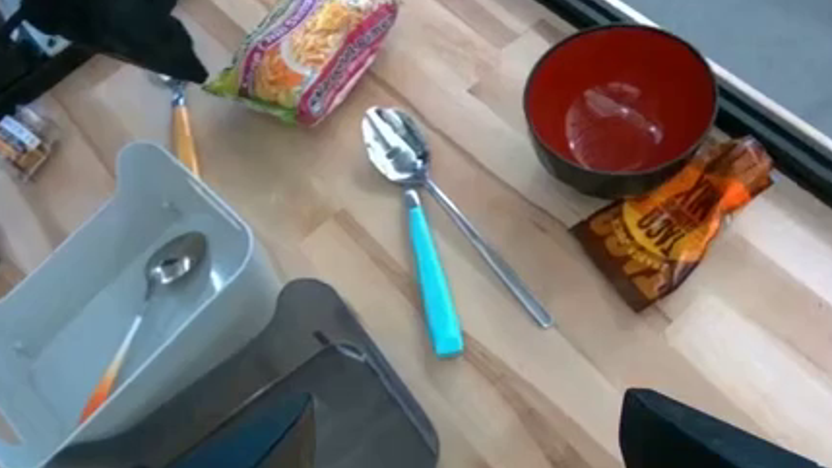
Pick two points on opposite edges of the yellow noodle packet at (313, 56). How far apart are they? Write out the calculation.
Real span ≈ 8.5 cm
Edges: (266, 17), (350, 88)
Span in pixels = √((350 - 266)² + (88 - 17)²) = 110 px
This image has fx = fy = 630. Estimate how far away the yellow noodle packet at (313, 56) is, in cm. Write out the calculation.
Depth = focal length × real span / span in pixels = 630 × 8.5 / 110 = 48.7 cm
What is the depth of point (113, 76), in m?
0.557
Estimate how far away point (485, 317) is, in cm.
41.6
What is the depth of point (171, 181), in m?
0.436
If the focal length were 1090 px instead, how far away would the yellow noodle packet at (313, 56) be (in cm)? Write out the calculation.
Depth = focal length × real span / span in pixels = 1090 × 8.5 / 110 = 84.2 cm
